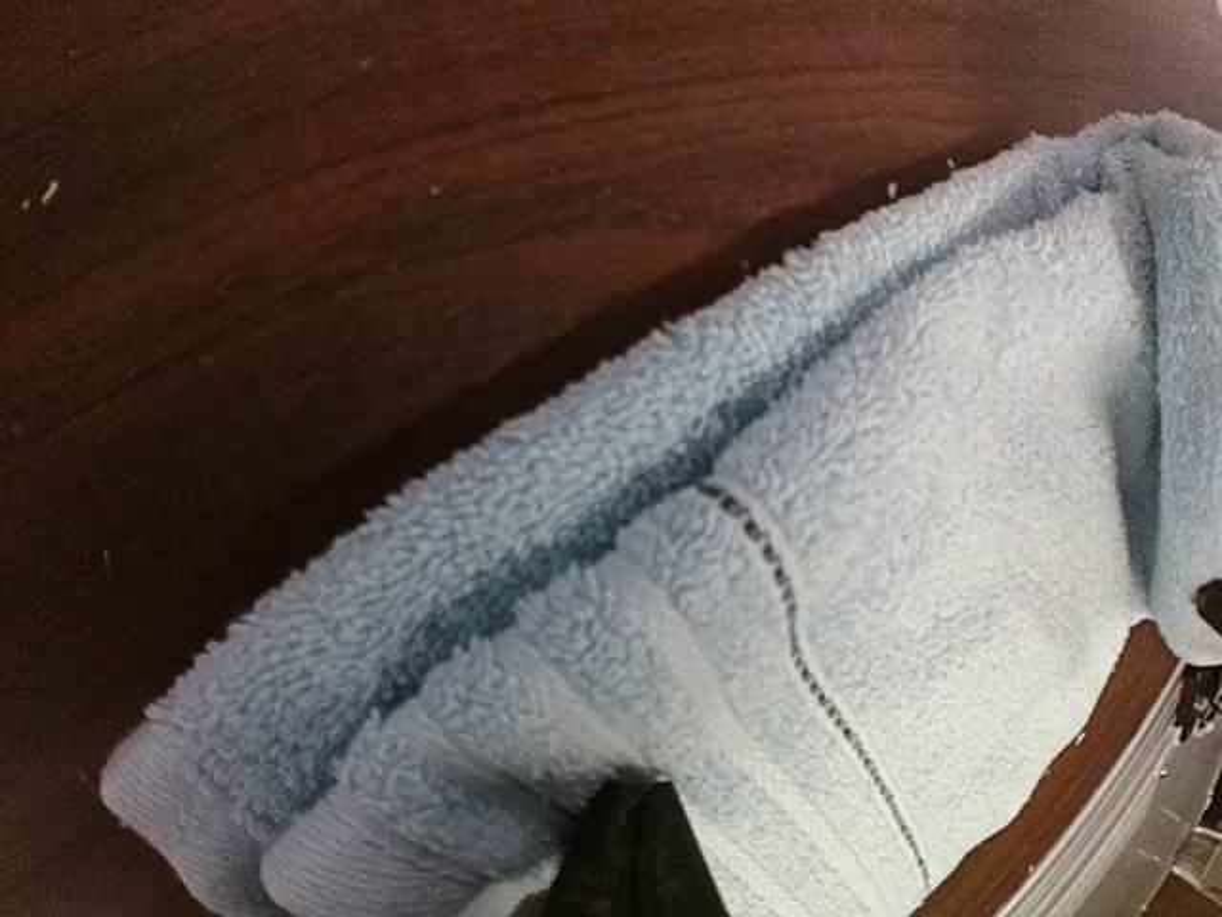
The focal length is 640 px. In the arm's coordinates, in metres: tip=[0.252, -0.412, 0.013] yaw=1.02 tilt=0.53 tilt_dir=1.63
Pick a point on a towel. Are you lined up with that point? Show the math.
Towel: at (816, 564)
Spot straight below the gripper: (619, 794)
Offset right in the picture: about 0.022 m
Offset up in the picture: about 0.042 m
Picture right, in the arm's axes = (cos(yaw), sin(yaw)) = (cos(1.02), sin(1.02)) = (0.523, 0.852)
Picture up, in the arm's axes = (-sin(yaw), cos(yaw)) = (-0.852, 0.523)
Move = offset right * picture right + offset up * picture up = 0.022 * (0.523, 0.852) + 0.042 * (-0.852, 0.523) = (-0.024, 0.041) m
Goal = tip + move = (0.252, -0.412) + (-0.024, 0.041) = (0.228, -0.371) m
Length of the move = sqrt((-0.024)^2 + 0.041^2) = 0.048 m
Lined up (within 0.02 m)? 0.048 >= 0.02, so no
